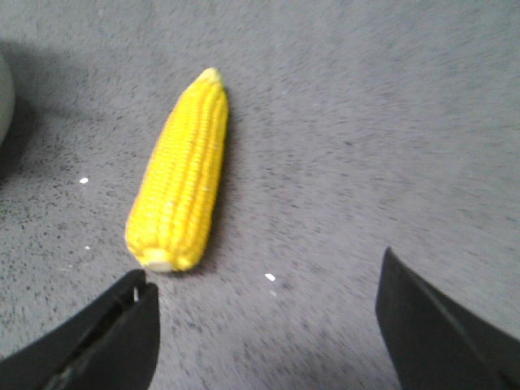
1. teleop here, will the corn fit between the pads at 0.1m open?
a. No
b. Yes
b
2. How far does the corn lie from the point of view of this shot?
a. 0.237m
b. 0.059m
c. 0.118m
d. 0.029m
a
